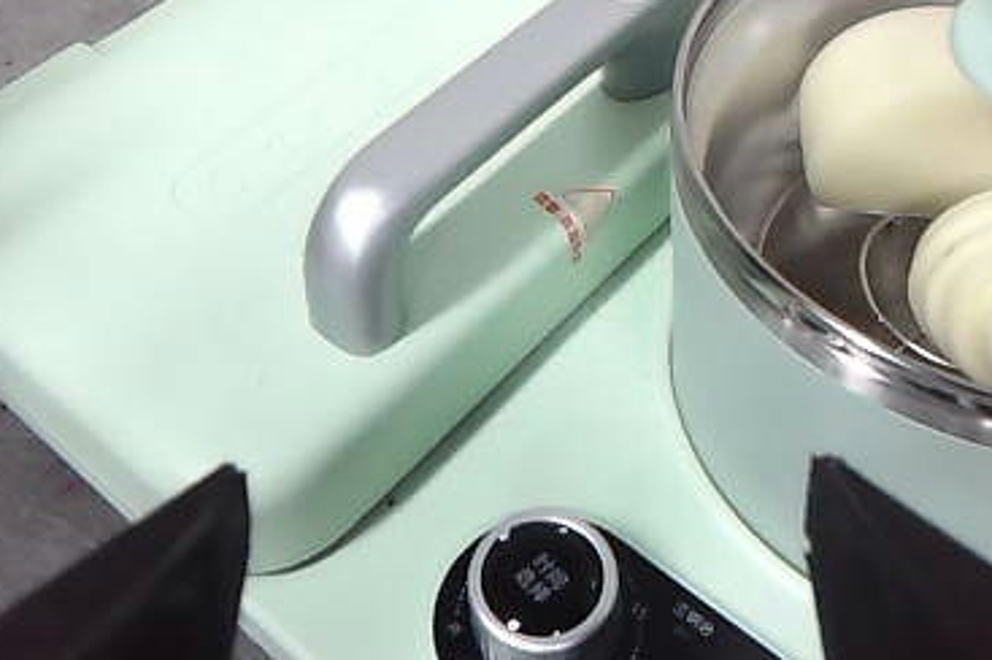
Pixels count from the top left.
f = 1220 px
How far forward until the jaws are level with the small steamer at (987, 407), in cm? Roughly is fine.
8 cm
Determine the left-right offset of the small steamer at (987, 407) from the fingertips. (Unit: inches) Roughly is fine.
3 in right
